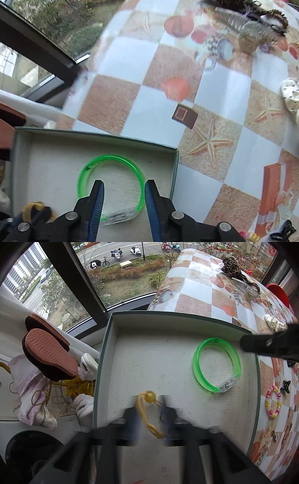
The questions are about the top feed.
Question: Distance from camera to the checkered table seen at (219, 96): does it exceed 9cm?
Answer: Yes.

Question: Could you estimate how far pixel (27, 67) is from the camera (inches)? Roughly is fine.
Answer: It's 68in away.

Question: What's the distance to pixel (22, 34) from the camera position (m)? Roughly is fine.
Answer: 0.35m.

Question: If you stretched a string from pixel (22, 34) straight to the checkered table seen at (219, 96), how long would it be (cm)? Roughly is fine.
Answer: About 58cm.

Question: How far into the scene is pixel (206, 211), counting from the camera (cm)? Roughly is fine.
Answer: It's about 15cm away.

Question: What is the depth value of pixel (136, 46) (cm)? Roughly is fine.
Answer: I'd estimate 20cm.

